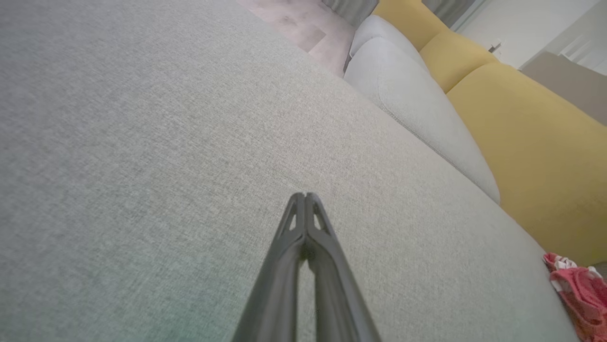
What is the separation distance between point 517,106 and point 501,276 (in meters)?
1.019

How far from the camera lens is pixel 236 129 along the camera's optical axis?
0.183m

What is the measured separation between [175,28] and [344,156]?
0.211 m

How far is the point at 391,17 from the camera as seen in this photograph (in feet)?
7.493

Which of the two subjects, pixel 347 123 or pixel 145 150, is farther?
pixel 347 123

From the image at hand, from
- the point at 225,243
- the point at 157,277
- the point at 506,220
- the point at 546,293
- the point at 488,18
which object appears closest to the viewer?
the point at 157,277

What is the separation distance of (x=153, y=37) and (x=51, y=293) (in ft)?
0.668

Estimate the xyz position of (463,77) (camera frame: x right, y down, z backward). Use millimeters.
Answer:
(1030, -669, -1458)

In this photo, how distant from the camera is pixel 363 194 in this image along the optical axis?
22.0cm

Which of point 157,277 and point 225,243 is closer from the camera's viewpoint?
point 157,277

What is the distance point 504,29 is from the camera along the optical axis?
1838 millimetres

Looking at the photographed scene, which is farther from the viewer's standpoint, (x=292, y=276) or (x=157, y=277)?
(x=157, y=277)

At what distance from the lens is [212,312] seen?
11.8 centimetres

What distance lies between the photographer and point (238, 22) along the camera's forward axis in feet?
1.019

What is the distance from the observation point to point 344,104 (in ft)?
1.040

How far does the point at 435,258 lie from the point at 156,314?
23.0 cm

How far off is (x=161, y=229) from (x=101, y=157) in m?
0.053

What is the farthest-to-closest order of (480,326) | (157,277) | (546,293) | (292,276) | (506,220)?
(506,220) → (546,293) → (480,326) → (157,277) → (292,276)

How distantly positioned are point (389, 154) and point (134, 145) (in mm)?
262

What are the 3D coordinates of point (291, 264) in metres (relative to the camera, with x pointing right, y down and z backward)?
(-0.003, 0.025, -0.069)

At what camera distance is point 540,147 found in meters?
0.748

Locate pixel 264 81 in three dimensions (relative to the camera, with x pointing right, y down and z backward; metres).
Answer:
(-0.040, -0.105, -0.243)

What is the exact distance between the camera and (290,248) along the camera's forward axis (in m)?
0.073
